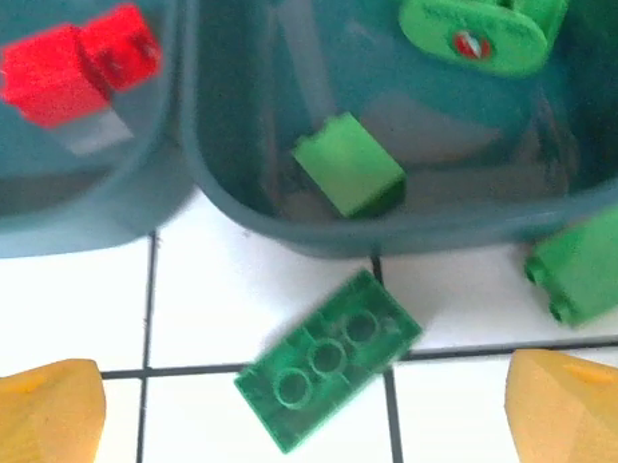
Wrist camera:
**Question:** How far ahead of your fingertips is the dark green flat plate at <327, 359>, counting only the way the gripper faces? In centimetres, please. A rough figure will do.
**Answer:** 7cm.

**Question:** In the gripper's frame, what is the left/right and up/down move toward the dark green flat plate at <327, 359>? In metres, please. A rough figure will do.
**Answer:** 0.01m right, 0.07m down.

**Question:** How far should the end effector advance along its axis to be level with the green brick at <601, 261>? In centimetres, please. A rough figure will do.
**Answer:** 9cm.

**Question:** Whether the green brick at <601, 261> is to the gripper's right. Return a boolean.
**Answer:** True

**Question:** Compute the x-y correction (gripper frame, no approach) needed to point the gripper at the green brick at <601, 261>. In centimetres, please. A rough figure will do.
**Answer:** 11cm right, 4cm down.

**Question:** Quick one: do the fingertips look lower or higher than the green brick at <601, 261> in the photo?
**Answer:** Lower.

